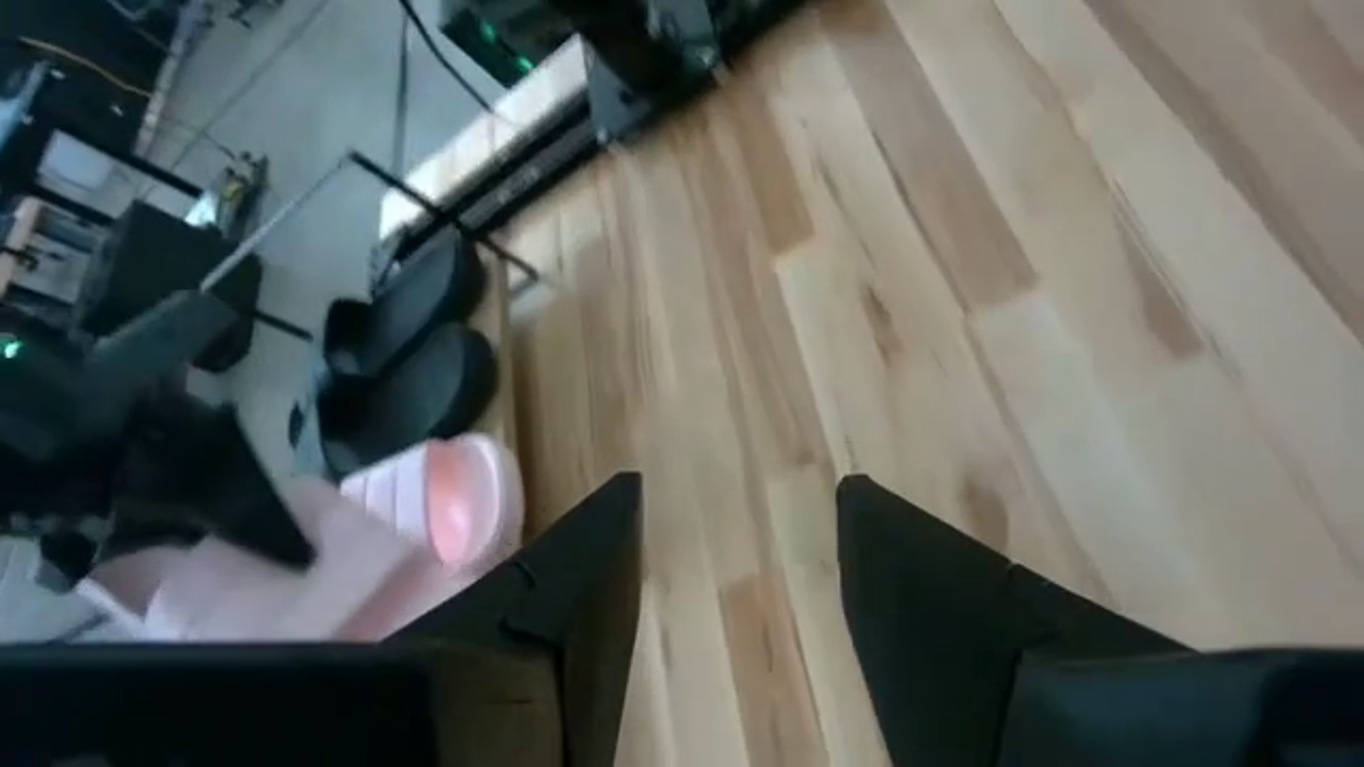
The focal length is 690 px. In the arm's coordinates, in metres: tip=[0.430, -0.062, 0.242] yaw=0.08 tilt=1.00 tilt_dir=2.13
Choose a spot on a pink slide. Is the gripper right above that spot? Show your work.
Pink slide: at (173, 597)
Spot straight below the gripper: (1062, 664)
Gap right in the picture ≈ -0.282 m
Gap up in the picture ≈ 0.022 m
Picture right, in the arm's axes = (cos(yaw), sin(yaw)) = (cos(0.08), sin(0.08)) = (0.997, 0.080)
Picture up, in the arm's axes = (-sin(yaw), cos(yaw)) = (-0.080, 0.997)
Move = gap right * picture right + gap up * picture up = -0.282 * (0.997, 0.080) + 0.022 * (-0.080, 0.997) = (-0.283, -0.001) m
Target = tip + move = (0.430, -0.062) + (-0.283, -0.001) = (0.147, -0.063) m
Length of the move = sqrt((-0.283)^2 + (-0.001)^2) = 0.283 m
Lined up (within 0.02 m)? 0.283 >= 0.02, so no
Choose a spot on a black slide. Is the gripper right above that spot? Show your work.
Black slide: at (423, 403)
Spot straight below the gripper: (1062, 664)
Gap right in the picture ≈ -0.368 m
Gap up in the picture ≈ 0.194 m
Picture right, in the arm's axes = (cos(yaw), sin(yaw)) = (cos(0.08), sin(0.08)) = (0.997, 0.080)
Picture up, in the arm's axes = (-sin(yaw), cos(yaw)) = (-0.080, 0.997)
Move = gap right * picture right + gap up * picture up = -0.368 * (0.997, 0.080) + 0.194 * (-0.080, 0.997) = (-0.382, 0.164) m
Target = tip + move = (0.430, -0.062) + (-0.382, 0.164) = (0.048, 0.102) m
Length of the move = sqrt((-0.382)^2 + 0.164^2) = 0.416 m
Lined up (within 0.02 m)? 0.416 >= 0.02, so no
